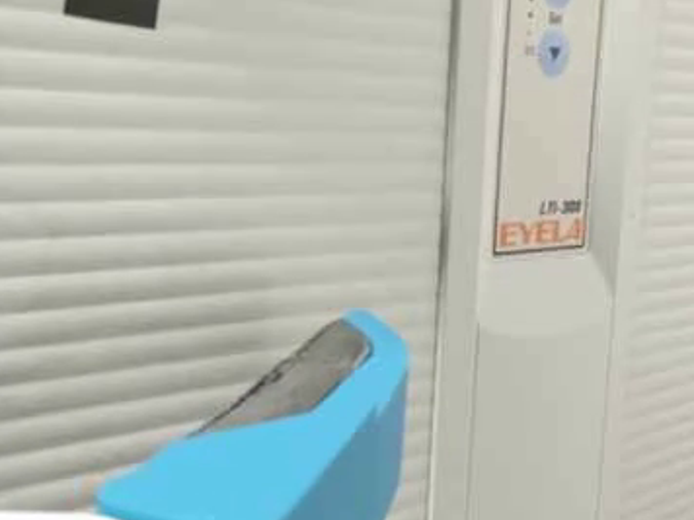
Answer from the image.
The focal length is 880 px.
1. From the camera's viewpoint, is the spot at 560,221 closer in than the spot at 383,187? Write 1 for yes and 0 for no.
0
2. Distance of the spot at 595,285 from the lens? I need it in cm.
From where the picture was taken, the spot at 595,285 is about 24.8 cm away.
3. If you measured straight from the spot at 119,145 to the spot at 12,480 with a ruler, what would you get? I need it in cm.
Going straight from the spot at 119,145 to the spot at 12,480 covers 6.6 cm.
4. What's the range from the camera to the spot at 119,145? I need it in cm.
The camera's distance to the spot at 119,145 comes out to 16.9 cm.
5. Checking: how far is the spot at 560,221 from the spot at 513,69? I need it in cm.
The real-world distance between the spot at 560,221 and the spot at 513,69 is approximately 4.4 cm.
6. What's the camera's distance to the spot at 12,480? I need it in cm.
The z-distance from the camera to the spot at 12,480 is 16.6 cm.
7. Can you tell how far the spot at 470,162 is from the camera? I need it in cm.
Along the camera's viewing axis, the spot at 470,162 is 21.6 cm out.
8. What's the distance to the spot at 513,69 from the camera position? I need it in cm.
The distance from the camera to the spot at 513,69 is 22.3 cm.
